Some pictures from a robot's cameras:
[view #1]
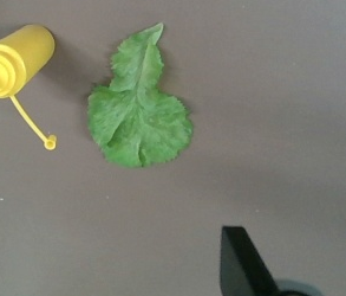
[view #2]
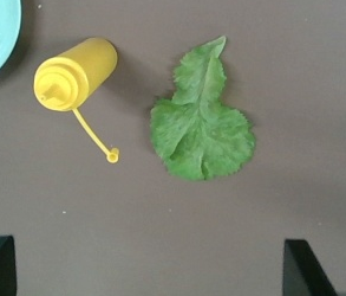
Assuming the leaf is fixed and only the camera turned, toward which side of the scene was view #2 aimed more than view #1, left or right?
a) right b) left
b
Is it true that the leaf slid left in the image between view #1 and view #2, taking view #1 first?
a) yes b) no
b
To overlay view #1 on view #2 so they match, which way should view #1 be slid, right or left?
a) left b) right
b
